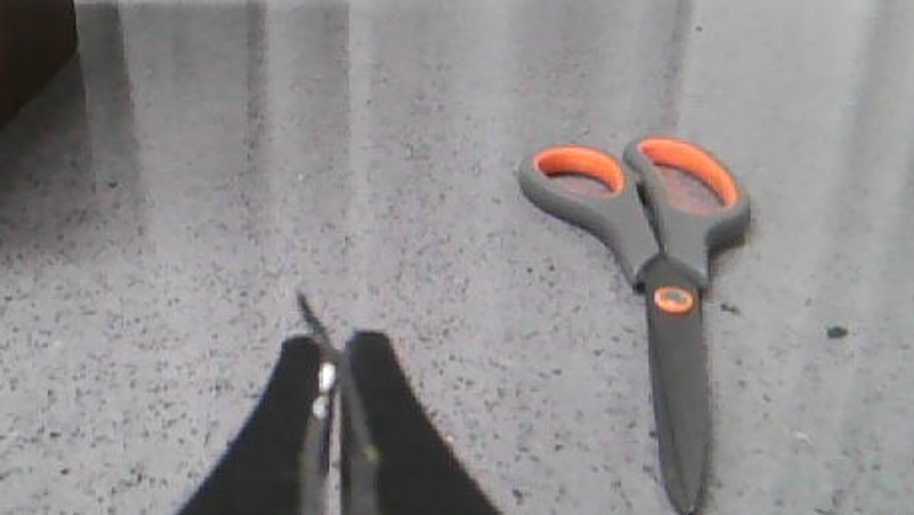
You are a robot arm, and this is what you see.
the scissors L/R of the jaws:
Right
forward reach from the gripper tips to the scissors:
0.192 meters
